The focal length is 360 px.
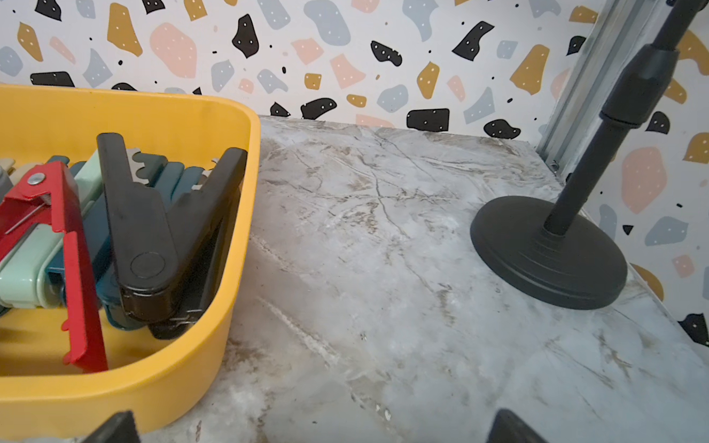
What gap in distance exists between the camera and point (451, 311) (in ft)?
0.852

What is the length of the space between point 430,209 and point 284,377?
206mm

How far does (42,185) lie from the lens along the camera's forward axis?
7.83 inches

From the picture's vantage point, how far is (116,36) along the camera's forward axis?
0.411 meters

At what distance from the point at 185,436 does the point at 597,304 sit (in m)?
0.283

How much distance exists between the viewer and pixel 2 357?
0.179 meters

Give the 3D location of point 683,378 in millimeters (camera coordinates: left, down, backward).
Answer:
(-204, 92, -249)

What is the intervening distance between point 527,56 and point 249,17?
1.066ft

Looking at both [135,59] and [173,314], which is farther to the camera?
[135,59]

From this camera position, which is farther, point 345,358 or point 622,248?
point 622,248

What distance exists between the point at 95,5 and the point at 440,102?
43.2 cm

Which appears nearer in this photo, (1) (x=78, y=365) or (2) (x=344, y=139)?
(1) (x=78, y=365)

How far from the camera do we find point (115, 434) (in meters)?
0.078

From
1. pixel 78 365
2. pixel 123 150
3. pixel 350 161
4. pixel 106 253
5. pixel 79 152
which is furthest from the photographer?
pixel 350 161

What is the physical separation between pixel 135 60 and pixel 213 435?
0.440 metres

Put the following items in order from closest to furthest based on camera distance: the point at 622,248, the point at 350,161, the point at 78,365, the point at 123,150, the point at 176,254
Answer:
1. the point at 78,365
2. the point at 176,254
3. the point at 123,150
4. the point at 350,161
5. the point at 622,248

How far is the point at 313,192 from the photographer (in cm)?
34.2

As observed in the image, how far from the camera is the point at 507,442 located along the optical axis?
0.299ft

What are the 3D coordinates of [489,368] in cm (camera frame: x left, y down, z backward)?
(-8.1, 8.4, -23.0)

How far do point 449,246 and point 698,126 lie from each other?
9.95 inches

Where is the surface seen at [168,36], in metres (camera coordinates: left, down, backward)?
(0.228, -0.210, -0.415)

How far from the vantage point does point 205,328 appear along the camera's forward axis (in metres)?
0.135

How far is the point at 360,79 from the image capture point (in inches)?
17.96
